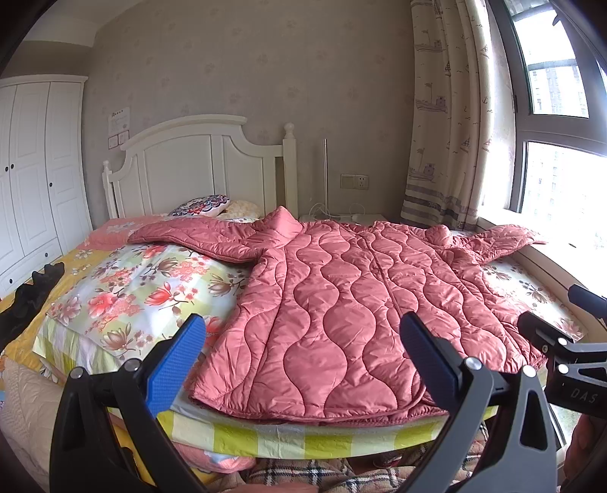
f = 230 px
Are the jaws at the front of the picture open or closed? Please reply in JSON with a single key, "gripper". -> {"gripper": "open"}
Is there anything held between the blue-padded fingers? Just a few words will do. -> Nothing, as far as I can see.
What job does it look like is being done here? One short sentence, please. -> It looks like a garment is being spread out or folded on a bed.
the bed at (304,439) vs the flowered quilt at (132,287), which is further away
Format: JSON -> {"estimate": "flowered quilt"}
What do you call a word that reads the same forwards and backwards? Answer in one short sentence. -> It is called a palindrome.
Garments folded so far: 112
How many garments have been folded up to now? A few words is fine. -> 112 garments
